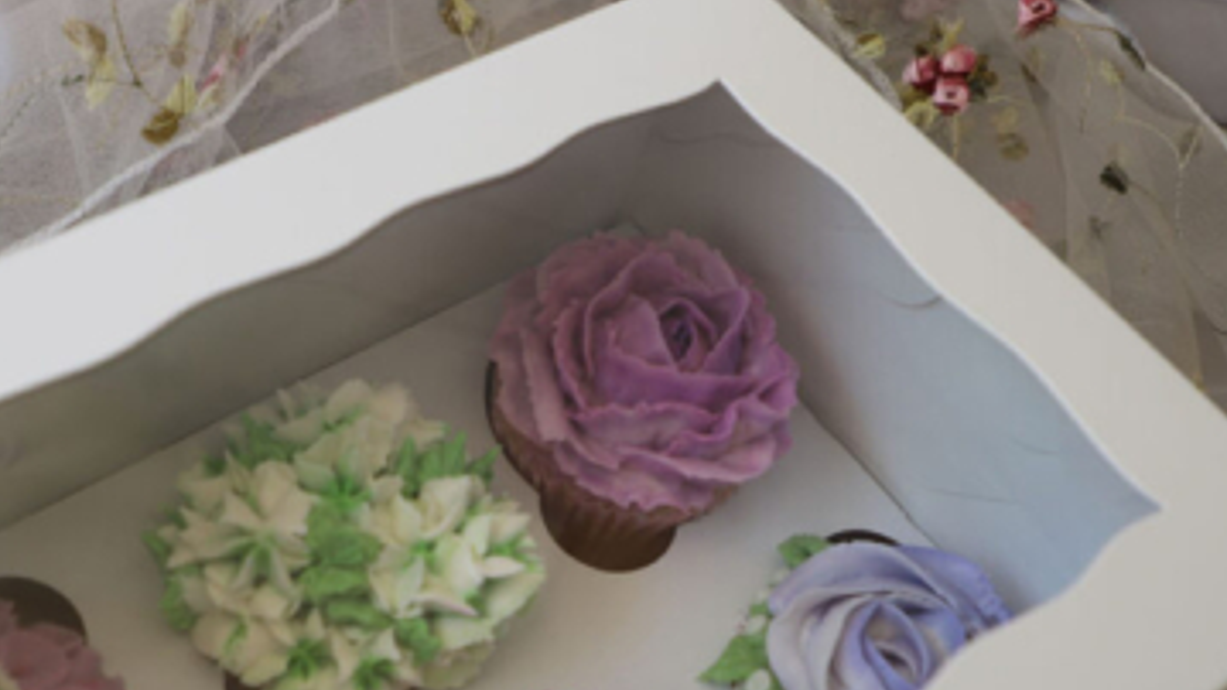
Q: depth of the white and green hydrangea cupcake located at (343,561)
Report lengths in centimetres. Roughly is fine.
A: 47 centimeters.
Q: Could you estimate how far point (934,486) is from the camera? Report lengths in centimetres. Roughly is fine.
A: 51 centimeters.
Q: The purple rose cupcake located at (637,391): less than 30 centimeters from camera? Write 1 for yes and 0 for no.
A: 0
Q: distance camera point (821,374)
Report lengths in centimetres. Roughly is fine.
A: 52 centimeters.
Q: Please report the distance between the lens and point (415,8). Report lengths in centimetres. Roughly is fine.
A: 60 centimeters.
Q: Camera distance of point (729,230)? Report lengths in centimetres. Roughly is fine.
A: 53 centimeters.
